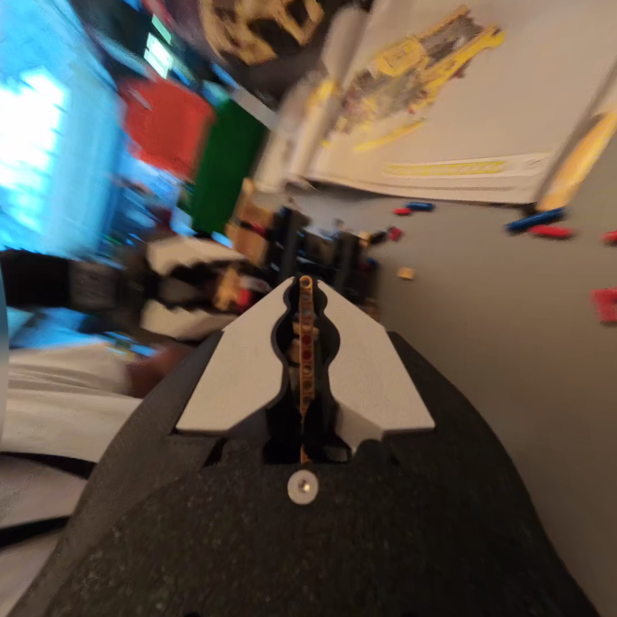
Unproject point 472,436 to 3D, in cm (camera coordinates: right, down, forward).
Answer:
(3.9, 3.1, 6.2)

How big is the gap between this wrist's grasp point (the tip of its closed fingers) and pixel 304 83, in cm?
47.8

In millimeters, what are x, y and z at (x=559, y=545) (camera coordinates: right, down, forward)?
(110, 104, 113)

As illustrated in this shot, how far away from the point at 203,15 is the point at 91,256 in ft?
18.320

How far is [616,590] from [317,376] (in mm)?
151

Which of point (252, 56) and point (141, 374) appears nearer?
point (141, 374)

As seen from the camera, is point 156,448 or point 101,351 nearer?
point 156,448

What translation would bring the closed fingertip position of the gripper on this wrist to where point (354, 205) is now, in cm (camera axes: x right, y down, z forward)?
(4.9, -9.5, 12.3)

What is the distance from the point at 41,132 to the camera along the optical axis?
3852mm

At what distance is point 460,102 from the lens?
193 millimetres

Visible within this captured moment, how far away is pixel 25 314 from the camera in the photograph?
12.837 ft

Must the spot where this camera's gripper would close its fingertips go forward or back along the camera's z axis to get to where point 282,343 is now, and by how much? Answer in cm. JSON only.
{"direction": "back", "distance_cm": 5.1}

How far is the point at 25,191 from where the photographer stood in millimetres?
3873

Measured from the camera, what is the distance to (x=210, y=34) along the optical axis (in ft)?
1.399

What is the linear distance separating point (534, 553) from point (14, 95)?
20.425 ft

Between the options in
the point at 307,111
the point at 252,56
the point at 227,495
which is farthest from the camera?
the point at 252,56

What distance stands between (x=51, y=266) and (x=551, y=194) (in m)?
0.336

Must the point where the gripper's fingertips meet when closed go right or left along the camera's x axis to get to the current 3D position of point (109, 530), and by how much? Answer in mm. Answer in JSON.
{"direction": "left", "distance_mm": 33}

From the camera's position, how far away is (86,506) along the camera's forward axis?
0.165 ft

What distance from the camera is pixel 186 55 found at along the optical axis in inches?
146.53

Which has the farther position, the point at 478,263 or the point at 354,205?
the point at 354,205

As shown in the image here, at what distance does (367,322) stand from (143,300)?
0.672 feet

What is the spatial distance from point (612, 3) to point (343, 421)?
245 mm

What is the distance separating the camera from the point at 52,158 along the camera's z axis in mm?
3971

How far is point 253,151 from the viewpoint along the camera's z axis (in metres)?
0.585

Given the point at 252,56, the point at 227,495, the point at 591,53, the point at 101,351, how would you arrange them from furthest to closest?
the point at 252,56 → the point at 101,351 → the point at 591,53 → the point at 227,495

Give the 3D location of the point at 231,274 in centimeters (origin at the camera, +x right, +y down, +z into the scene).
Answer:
(-5.1, -2.3, 17.2)
